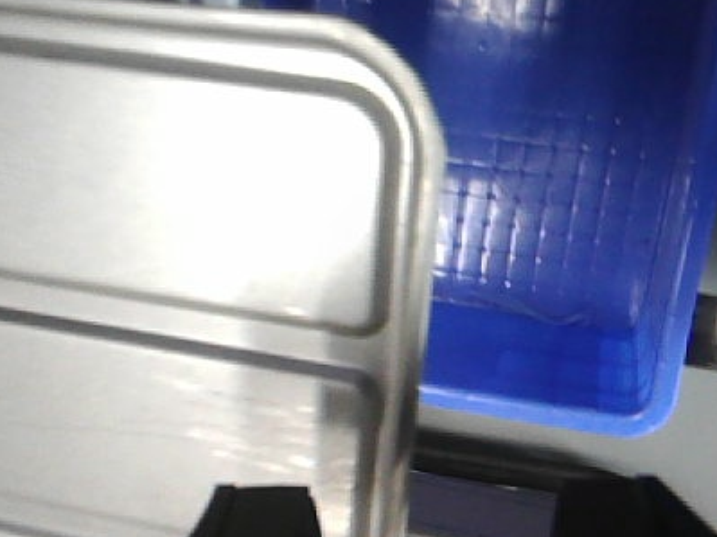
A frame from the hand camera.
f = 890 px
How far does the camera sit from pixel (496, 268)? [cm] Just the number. 65
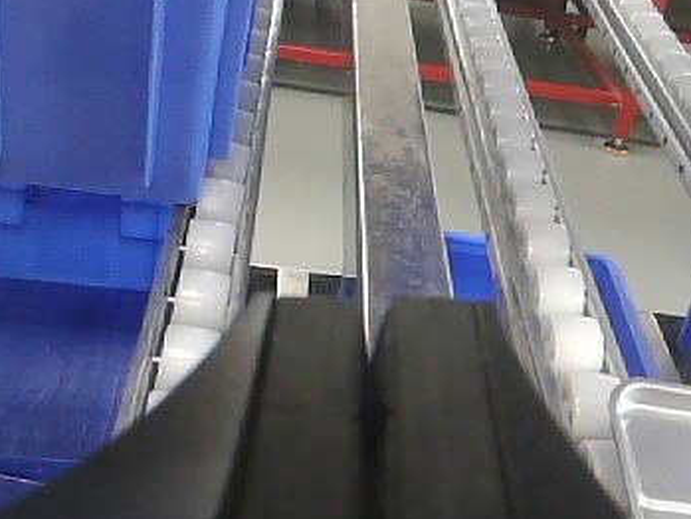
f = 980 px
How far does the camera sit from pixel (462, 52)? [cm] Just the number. 71
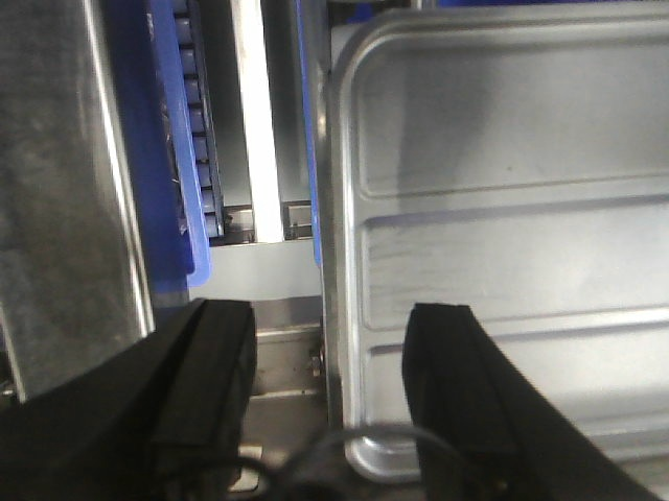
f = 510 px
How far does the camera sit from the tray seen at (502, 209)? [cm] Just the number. 16
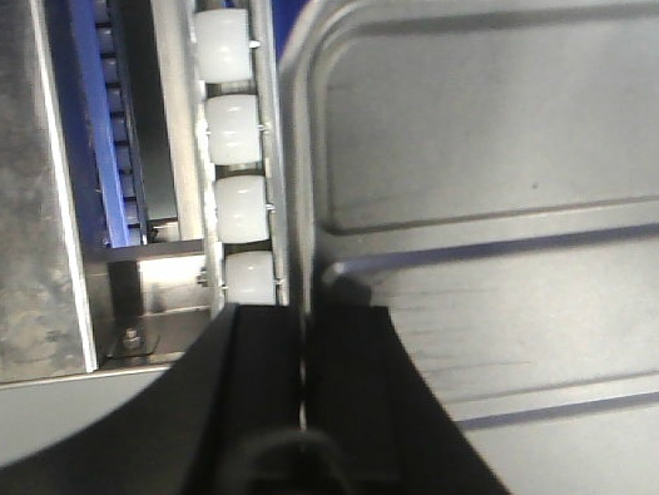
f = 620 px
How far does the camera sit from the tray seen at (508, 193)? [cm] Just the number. 12
